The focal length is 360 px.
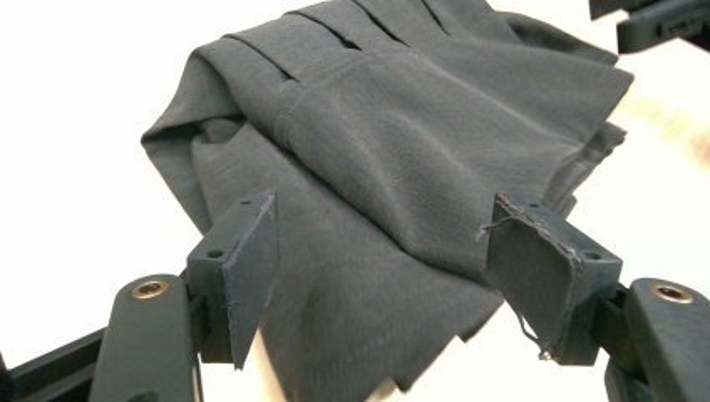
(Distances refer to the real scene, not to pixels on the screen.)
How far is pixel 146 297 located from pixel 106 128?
0.183 metres

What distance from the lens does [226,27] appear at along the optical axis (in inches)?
11.23

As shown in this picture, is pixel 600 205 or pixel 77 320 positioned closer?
pixel 77 320

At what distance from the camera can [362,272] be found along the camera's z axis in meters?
0.140

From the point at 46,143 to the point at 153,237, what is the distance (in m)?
0.087

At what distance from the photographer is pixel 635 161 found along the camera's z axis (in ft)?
0.896

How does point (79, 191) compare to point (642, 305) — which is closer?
point (642, 305)

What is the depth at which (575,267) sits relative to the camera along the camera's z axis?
2.68 inches

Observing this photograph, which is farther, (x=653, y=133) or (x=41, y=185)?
(x=653, y=133)

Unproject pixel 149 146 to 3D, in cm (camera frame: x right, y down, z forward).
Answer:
(-11.2, -3.0, 19.6)

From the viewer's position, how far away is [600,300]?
0.068 meters

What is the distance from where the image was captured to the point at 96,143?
0.196m

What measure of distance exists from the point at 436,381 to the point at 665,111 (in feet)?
1.111

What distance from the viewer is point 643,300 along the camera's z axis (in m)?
0.061

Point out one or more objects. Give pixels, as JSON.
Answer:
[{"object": "garment", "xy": [402, 118]}]

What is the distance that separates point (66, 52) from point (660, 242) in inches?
15.81

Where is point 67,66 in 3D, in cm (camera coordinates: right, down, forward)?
(-18.2, -8.6, 22.9)

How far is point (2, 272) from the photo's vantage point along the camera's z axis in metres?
0.149
